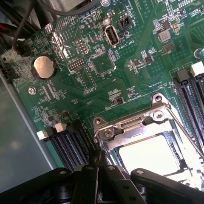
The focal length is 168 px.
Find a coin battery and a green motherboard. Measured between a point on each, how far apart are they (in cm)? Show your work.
Coin battery: pixel (44, 67), depth: about 15.0 cm
Green motherboard: pixel (88, 85), depth: about 15.1 cm
Gap across the image: about 4.3 cm
Depth gap = 15.1 - 15.0 = 0.1 cm
Straight-line distance = sqrt(gap across the image^2 + depth gap^2) = sqrt(4.3^2 + 0.1^2) = 4.3 cm
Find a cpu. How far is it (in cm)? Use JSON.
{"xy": [151, 155], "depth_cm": 14.7}
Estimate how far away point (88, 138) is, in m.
0.165
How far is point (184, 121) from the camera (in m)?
0.140
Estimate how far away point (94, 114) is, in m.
0.157
